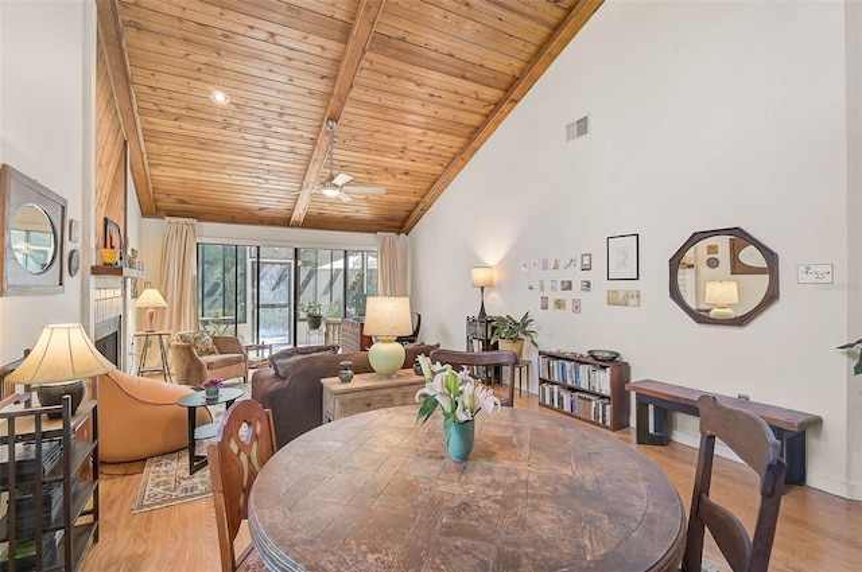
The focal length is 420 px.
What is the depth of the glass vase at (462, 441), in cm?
133.1
